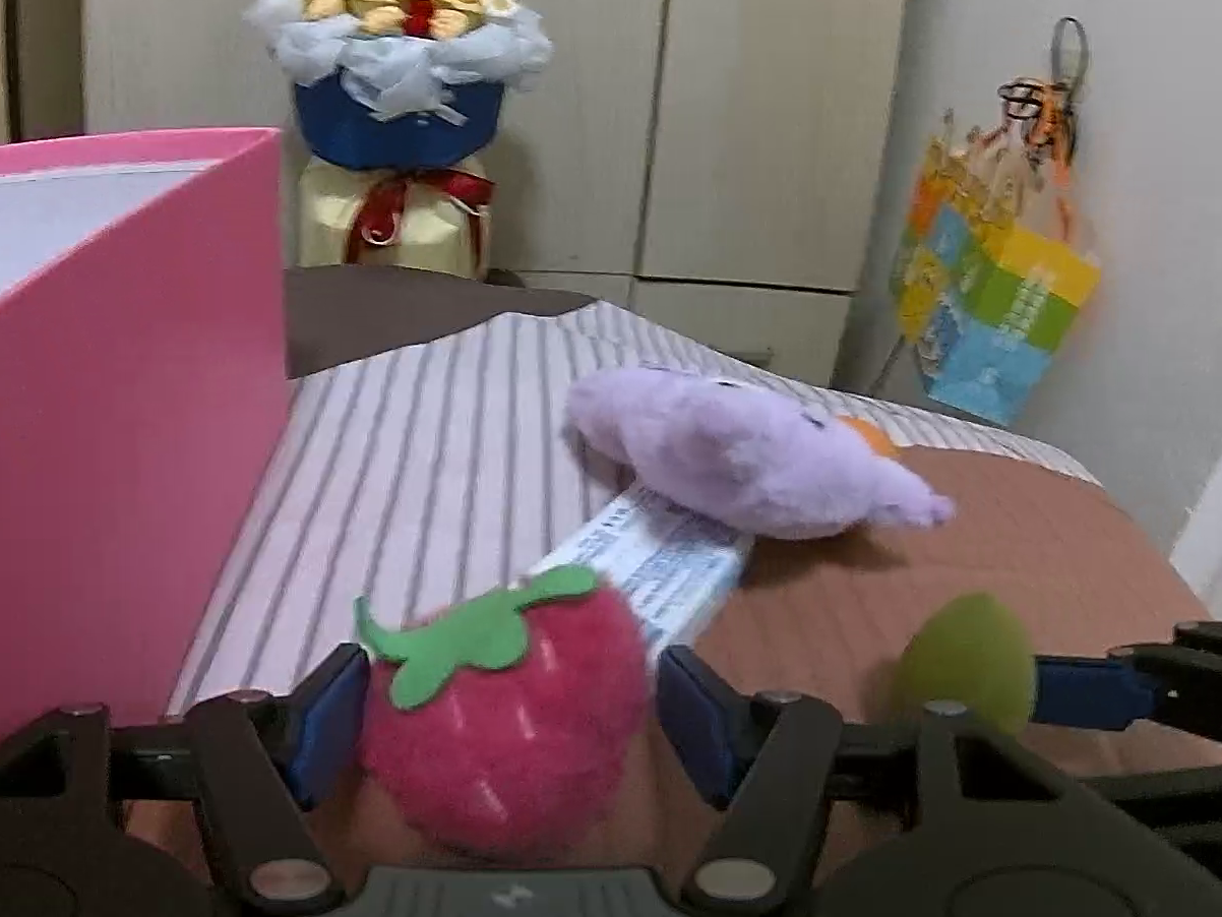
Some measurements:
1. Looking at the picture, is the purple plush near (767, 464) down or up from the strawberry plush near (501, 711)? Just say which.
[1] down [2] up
[2]
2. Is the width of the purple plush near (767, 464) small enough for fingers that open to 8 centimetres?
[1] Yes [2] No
[1]
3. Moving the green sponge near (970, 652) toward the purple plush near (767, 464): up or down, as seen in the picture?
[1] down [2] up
[2]
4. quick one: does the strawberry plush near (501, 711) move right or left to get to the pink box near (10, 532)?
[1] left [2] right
[1]
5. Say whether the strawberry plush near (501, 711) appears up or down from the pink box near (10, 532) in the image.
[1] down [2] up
[1]
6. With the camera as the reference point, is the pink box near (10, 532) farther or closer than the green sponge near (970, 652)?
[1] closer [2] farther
[1]
